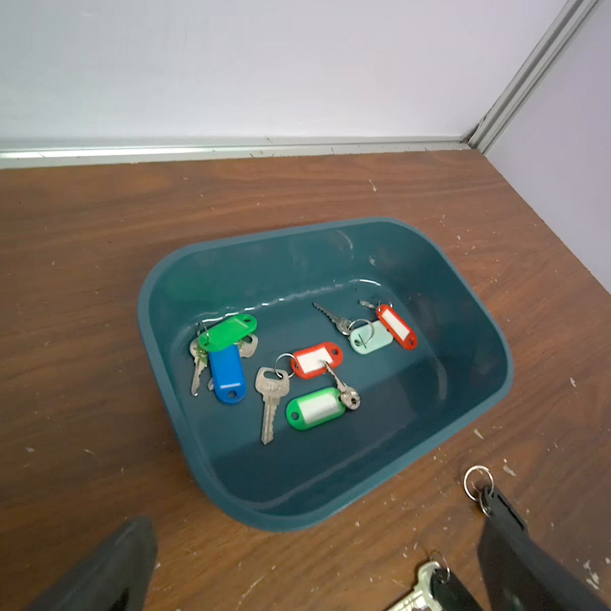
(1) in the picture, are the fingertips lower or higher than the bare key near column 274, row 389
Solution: Lower
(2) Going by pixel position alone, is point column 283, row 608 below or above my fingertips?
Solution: Below
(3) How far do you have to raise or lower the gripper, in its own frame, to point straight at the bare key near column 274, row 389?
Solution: 65 mm down
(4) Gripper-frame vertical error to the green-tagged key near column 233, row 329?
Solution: 30 mm down
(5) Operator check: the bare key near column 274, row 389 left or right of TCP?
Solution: Left
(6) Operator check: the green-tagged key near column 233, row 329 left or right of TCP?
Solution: Left
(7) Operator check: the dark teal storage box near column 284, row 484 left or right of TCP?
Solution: Left
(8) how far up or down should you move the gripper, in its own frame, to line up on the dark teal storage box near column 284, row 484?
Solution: 100 mm down
